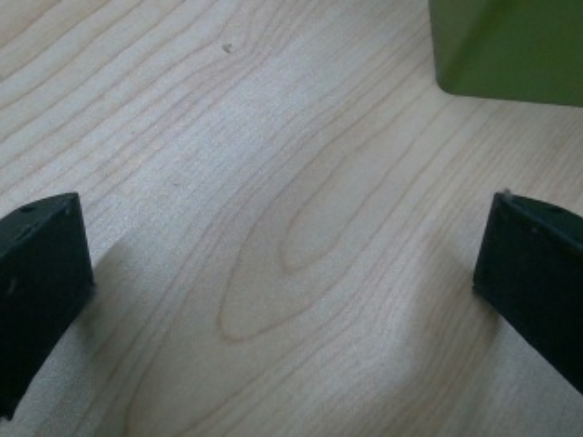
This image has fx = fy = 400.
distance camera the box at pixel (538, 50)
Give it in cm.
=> 12.3 centimeters
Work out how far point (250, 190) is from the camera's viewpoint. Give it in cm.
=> 12.0 centimeters
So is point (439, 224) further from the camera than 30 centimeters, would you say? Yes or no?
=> no
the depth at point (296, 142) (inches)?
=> 5.0 inches
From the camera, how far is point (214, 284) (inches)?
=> 4.3 inches
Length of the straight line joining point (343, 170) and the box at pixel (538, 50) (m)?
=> 0.066 meters
